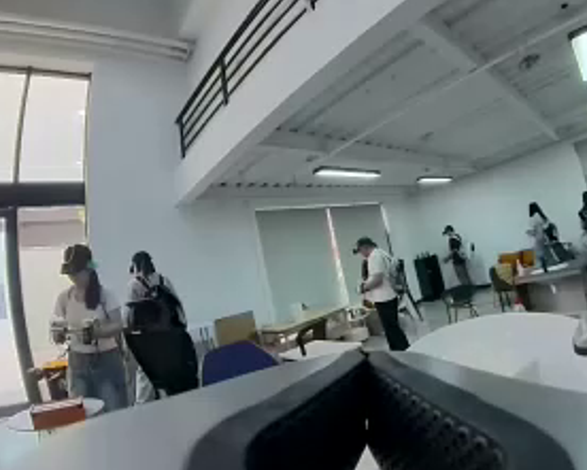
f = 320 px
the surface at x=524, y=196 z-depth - 4.858 m
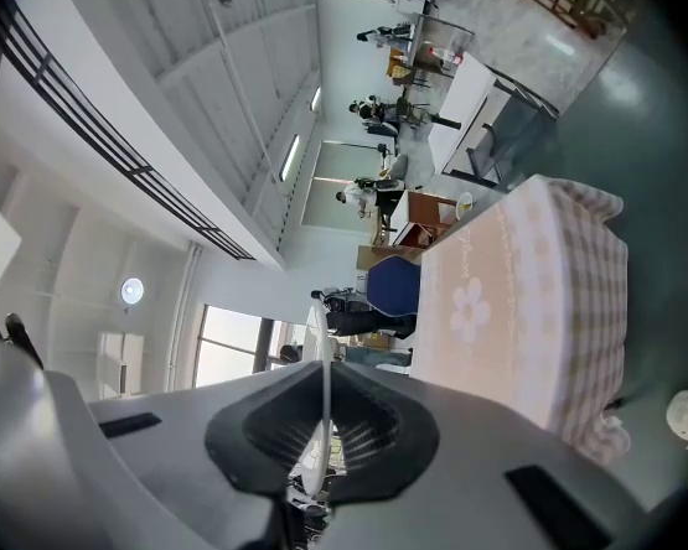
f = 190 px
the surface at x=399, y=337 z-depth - 1.666 m
